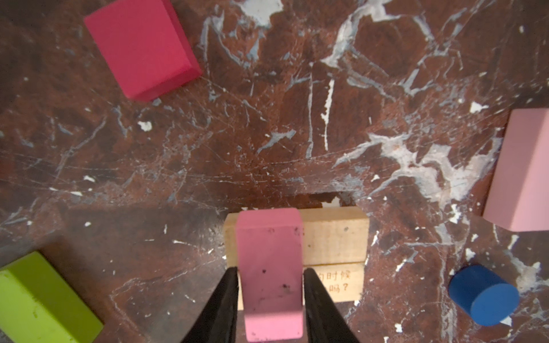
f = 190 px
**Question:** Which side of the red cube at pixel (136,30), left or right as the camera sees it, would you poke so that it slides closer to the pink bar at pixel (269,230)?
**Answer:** left

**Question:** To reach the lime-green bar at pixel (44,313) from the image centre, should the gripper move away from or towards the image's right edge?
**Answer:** away from

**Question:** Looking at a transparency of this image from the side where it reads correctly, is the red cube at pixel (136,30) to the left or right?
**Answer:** left

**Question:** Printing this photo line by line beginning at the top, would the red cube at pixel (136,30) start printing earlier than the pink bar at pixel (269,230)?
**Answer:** yes

